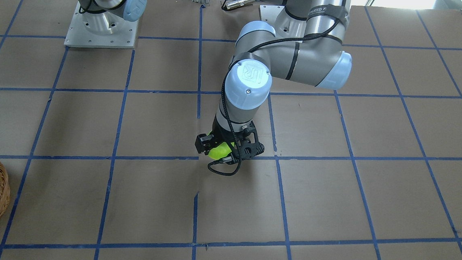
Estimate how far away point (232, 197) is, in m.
0.80
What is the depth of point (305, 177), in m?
0.84
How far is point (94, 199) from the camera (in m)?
0.78
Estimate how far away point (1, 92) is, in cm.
94.0
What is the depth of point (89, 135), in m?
0.87
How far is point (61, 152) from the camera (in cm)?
83.9
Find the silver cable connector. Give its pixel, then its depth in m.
(243, 2), 1.184 m
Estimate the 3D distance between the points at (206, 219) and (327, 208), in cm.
34.1
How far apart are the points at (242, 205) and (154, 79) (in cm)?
51.8
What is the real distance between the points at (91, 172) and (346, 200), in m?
0.74
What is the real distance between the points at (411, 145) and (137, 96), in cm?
90.5
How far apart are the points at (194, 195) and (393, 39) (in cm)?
100.7
